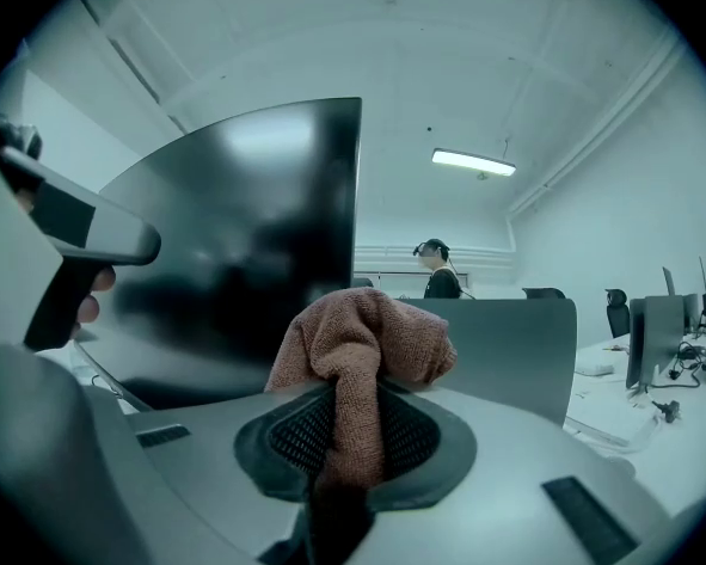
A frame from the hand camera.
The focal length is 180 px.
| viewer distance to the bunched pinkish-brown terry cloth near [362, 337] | 0.09 m |
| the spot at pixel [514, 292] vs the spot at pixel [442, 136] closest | The spot at pixel [442, 136] |
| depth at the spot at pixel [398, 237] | 3.04 m |
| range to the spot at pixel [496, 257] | 2.72 m |
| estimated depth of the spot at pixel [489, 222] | 2.78 m |
